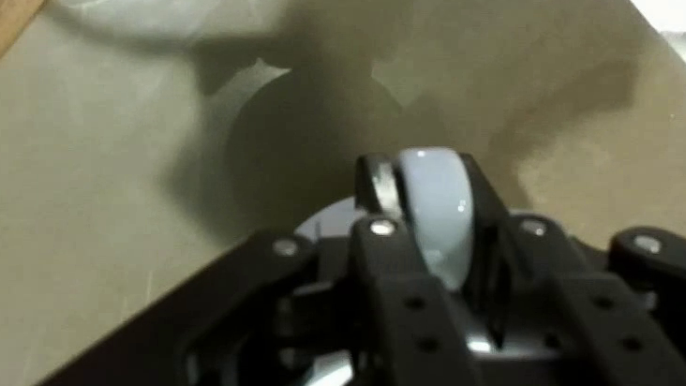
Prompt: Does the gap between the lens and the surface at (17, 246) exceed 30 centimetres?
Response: no

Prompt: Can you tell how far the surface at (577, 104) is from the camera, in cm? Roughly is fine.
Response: around 23 centimetres

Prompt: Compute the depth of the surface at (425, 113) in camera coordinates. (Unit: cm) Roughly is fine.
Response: around 23 centimetres

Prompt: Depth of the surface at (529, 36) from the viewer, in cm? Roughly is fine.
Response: around 22 centimetres

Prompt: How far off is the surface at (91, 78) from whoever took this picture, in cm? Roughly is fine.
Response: around 20 centimetres

